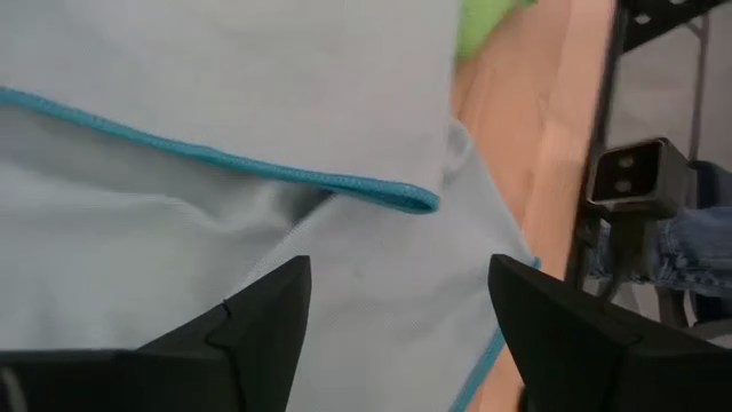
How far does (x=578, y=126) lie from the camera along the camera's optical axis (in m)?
0.27

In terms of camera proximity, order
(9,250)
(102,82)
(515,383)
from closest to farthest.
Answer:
(9,250), (102,82), (515,383)

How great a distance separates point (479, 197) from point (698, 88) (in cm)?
270.8

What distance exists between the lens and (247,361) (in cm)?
6.4

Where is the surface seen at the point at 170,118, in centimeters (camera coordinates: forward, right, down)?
(15.3, -8.2, -3.8)

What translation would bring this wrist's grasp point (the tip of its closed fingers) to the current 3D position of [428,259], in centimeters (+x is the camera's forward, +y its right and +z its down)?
(8.0, 2.0, 0.6)

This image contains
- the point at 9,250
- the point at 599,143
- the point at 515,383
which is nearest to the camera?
the point at 9,250

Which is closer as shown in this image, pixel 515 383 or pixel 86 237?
pixel 86 237

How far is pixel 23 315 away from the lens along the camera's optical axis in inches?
4.89

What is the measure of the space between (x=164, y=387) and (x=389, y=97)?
0.16 m

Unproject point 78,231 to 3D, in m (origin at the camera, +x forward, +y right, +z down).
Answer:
(0.133, -0.106, 0.008)

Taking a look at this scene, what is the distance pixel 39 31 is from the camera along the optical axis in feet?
0.46

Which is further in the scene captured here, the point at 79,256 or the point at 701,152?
the point at 701,152

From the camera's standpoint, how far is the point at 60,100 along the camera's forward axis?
13.9 centimetres

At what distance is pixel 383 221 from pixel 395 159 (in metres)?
0.03

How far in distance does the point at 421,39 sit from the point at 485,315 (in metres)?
0.15

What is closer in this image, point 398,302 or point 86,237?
point 86,237

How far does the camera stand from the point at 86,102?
0.14 m

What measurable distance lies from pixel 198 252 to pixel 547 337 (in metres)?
0.13

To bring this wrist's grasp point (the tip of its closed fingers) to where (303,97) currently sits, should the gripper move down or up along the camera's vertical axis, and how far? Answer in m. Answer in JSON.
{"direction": "up", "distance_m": 0.071}

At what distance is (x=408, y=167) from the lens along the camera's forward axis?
0.585 ft

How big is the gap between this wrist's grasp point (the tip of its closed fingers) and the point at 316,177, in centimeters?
6.8

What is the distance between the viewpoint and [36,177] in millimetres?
130

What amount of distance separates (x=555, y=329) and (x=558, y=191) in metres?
0.20

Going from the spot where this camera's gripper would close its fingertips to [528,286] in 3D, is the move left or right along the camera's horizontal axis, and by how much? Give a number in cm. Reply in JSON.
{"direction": "right", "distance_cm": 2.7}

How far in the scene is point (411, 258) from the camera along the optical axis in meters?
0.18

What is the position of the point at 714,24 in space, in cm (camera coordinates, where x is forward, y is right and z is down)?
(228.2, 214.3, -114.8)
